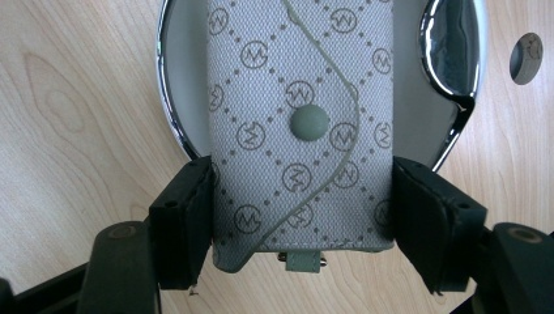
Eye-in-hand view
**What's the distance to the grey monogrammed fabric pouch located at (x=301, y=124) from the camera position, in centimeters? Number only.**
7.6

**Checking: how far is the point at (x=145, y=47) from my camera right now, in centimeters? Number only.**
16.4

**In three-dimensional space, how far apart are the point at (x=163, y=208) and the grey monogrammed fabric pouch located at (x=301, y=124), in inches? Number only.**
1.6

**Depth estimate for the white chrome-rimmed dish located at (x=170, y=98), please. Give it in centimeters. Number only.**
11.0

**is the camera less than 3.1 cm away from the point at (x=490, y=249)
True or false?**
false

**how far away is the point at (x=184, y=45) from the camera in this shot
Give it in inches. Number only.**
4.4

